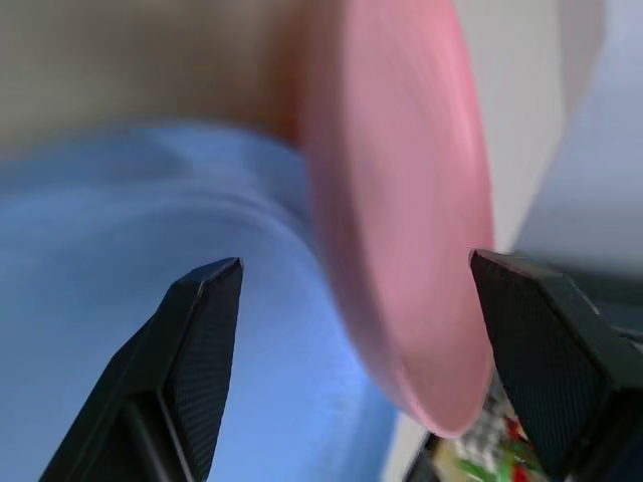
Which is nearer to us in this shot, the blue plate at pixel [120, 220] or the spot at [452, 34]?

The blue plate at pixel [120, 220] is closer to the camera.

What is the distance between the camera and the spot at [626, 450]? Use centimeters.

The depth is 5.9 cm.

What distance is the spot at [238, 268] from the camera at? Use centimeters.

I'd estimate 9.7 cm.

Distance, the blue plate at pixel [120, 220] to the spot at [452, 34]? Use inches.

The distance is about 7.4 in.

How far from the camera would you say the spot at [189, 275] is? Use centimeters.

The spot at [189, 275] sits about 8.3 cm away.

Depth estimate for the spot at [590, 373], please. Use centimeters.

Roughly 6.1 cm.

